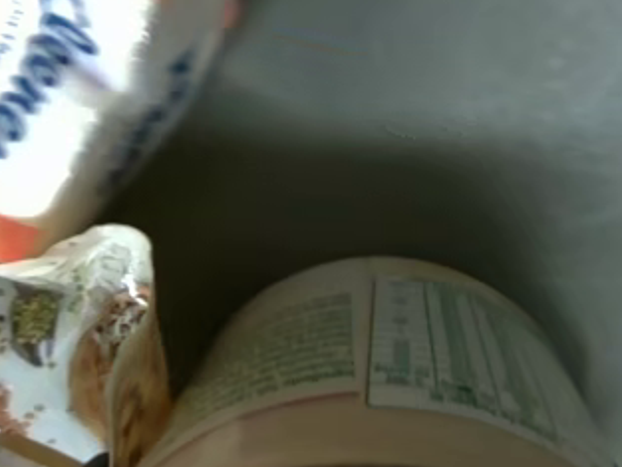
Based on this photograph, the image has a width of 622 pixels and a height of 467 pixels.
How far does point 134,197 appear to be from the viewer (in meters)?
0.109

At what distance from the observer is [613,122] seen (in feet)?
0.314

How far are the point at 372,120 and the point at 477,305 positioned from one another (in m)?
0.033

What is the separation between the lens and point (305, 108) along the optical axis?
0.102m

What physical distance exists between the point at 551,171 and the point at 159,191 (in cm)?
6.3

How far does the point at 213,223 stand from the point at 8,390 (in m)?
0.039

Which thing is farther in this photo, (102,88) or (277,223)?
(277,223)

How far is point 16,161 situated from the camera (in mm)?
89

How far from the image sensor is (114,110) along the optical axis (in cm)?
8.9

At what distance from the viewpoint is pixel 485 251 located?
4.09 inches

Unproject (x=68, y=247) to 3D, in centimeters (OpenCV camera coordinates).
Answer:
(-3.3, 0.2, 9.1)

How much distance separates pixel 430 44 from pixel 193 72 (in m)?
0.035

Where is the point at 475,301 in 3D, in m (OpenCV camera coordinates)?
(0.025, 0.010, 0.097)

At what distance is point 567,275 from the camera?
10.3 cm

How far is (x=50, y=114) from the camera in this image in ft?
0.287

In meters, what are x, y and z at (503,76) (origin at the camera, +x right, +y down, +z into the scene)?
(0.029, -0.024, 0.096)

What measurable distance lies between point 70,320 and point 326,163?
0.146 feet

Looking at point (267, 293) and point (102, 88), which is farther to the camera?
point (267, 293)

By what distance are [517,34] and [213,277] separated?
6.2 cm

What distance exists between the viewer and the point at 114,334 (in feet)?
0.296
